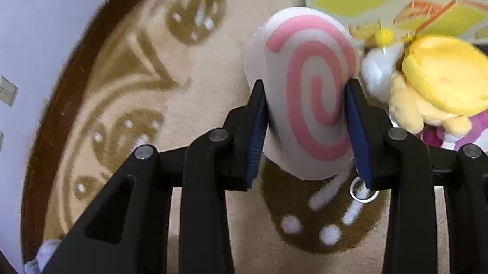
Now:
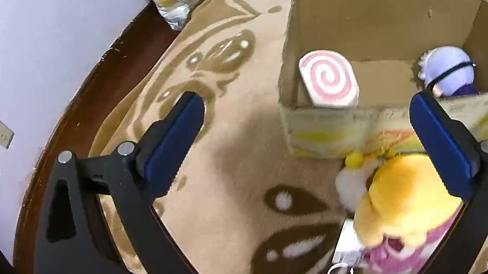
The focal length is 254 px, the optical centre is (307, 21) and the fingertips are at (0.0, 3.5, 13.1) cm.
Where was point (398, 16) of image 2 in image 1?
out of view
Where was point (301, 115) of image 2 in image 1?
out of view
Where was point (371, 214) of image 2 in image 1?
[408, 95]
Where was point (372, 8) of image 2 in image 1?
out of view
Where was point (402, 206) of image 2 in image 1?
[444, 80]
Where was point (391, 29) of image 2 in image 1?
out of view
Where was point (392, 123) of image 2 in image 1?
out of view
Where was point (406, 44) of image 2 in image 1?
out of view
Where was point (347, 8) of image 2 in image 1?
out of view
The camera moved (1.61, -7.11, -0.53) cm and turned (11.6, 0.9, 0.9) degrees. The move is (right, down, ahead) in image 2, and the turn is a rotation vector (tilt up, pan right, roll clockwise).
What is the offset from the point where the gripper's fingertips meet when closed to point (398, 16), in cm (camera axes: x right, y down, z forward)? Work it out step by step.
Match in image 1: out of view, so can't triangulate
Depth by eye ≈ 29.1 cm
Right of the camera ≈ 10.9 cm
Down from the camera ≈ -0.6 cm
From the fingertips = (right, down, depth) - fingertips = (10.9, -0.6, 29.1) - (0.0, 3.5, 13.1) = (10.9, -4.1, 16.0) cm
Between the fingers? no
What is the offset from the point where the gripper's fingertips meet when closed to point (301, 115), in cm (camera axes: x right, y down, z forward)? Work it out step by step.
Match in image 1: out of view, so can't triangulate
Depth by eye ≈ 17.2 cm
Right of the camera ≈ -0.5 cm
Down from the camera ≈ 6.6 cm
From the fingertips = (right, down, depth) - fingertips = (-0.5, 6.6, 17.2) - (0.0, 3.5, 13.1) = (-0.5, 3.1, 4.1) cm
Between the fingers? no
